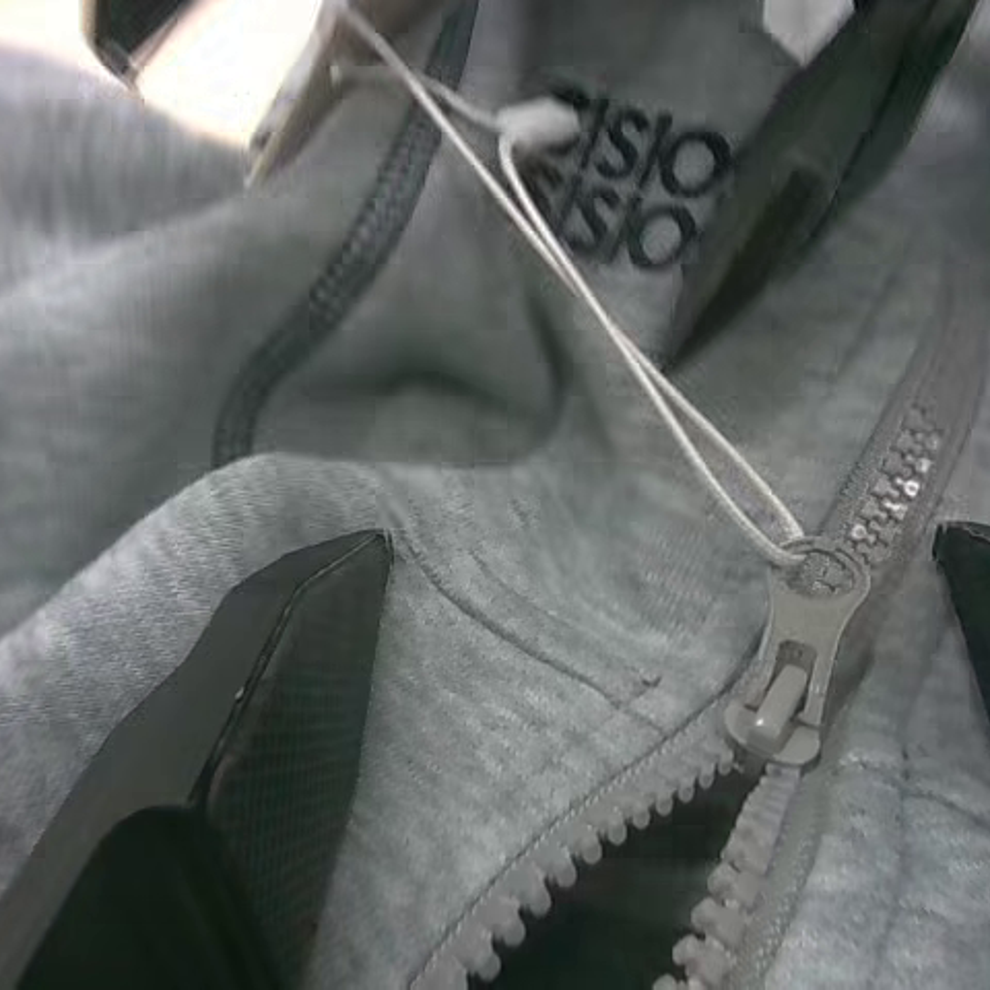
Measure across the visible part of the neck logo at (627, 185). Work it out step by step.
Real size ≈ 2.5 cm
Opposite edges: (541, 157), (707, 212)
Apparent size = √((707 - 541)² + (212 - 157)²) = 175 px
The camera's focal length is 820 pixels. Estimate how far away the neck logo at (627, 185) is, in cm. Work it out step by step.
Distance from the camera = focal length · real size / apparent size = 820 · 2.5 / 175 = 11.7 cm
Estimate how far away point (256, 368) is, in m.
0.105
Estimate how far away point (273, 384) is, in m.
0.107
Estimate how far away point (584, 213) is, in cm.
11.7
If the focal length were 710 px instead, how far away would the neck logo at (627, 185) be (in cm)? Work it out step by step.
Distance from the camera = focal length · real size / apparent size = 710 · 2.5 / 175 = 10.1 cm
